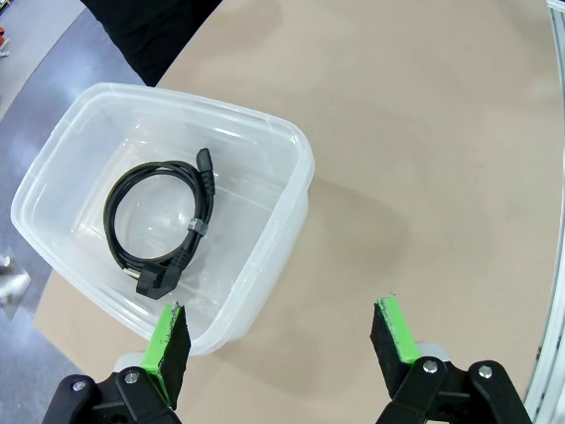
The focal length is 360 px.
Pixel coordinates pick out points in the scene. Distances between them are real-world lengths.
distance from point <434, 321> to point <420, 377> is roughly 258mm
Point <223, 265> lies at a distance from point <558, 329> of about 476mm.
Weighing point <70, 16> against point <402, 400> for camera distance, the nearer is point <402, 400>.
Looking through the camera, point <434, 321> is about 315mm away.
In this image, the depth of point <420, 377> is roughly 88mm.
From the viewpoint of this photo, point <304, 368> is 325mm away.
